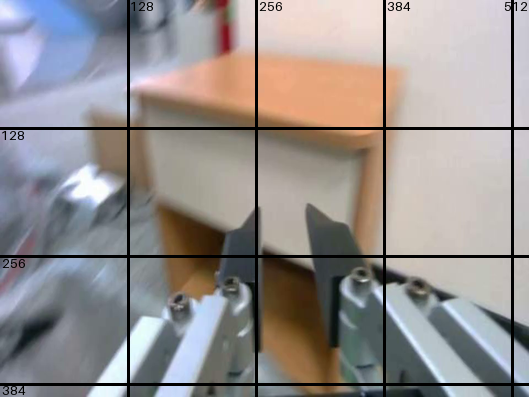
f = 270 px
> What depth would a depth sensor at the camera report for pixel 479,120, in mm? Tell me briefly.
Depth: 536 millimeters.
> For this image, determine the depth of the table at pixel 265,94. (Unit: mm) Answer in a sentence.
That's 409 millimeters.
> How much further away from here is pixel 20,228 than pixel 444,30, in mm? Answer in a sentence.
It's 261 millimeters farther away.
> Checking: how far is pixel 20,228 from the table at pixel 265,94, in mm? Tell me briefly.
Roughly 818 millimeters.
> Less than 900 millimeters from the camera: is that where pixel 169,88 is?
yes
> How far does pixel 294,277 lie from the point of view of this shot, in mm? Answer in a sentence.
It's 683 millimeters away.
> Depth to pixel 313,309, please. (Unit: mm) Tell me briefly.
Close to 616 millimeters.
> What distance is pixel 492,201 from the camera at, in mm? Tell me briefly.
Depth: 577 millimeters.
